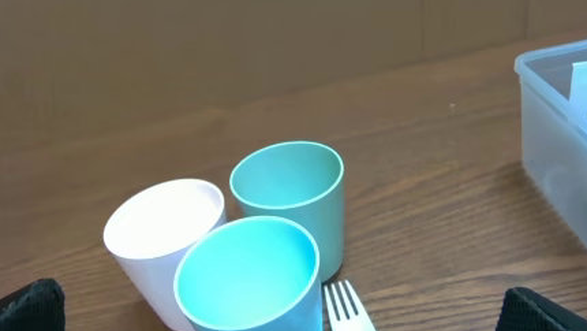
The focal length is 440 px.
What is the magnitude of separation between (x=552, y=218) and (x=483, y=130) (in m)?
0.136

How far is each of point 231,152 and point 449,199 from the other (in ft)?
0.792

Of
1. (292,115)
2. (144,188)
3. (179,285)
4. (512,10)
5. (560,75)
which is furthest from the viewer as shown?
(512,10)

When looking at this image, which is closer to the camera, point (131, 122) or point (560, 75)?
point (560, 75)

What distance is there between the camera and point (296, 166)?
324mm

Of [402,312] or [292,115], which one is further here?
[292,115]

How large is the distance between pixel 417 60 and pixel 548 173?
316 mm

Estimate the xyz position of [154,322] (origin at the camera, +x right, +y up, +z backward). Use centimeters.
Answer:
(-9.8, -11.1, -31.7)

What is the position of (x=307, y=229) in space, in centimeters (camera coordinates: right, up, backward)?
(0.9, -3.9, -27.6)

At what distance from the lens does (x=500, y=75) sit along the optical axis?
53.5 cm

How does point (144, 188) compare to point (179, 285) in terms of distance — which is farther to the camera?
point (144, 188)

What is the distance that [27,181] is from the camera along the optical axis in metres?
0.533

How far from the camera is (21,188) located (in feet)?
1.706

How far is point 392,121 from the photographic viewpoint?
49.3cm

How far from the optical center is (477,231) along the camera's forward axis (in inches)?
13.13

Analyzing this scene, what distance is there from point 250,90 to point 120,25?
18.3cm

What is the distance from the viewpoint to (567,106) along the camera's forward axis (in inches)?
10.60

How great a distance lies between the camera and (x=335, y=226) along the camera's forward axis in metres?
0.293

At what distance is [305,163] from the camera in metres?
0.320

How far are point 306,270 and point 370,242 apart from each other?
110 millimetres

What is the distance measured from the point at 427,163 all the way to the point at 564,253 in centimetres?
14.0

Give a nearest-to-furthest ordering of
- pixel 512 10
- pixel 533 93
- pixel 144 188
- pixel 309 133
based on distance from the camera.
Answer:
pixel 533 93
pixel 144 188
pixel 309 133
pixel 512 10

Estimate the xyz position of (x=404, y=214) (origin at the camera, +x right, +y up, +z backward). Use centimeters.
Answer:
(9.0, -3.9, -36.3)
